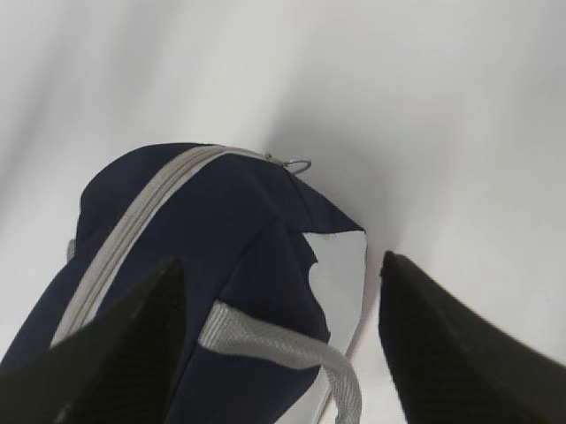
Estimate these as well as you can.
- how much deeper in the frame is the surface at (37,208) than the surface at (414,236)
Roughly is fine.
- around 6 inches
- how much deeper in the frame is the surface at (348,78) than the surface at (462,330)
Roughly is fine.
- around 12 inches
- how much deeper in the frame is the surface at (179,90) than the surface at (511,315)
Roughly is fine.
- around 5 inches
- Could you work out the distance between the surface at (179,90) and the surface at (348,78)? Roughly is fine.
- around 7 inches
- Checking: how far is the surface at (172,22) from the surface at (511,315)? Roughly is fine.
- around 16 inches
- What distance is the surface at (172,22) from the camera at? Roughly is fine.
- around 18 inches
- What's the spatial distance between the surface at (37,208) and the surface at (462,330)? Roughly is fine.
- around 21 inches
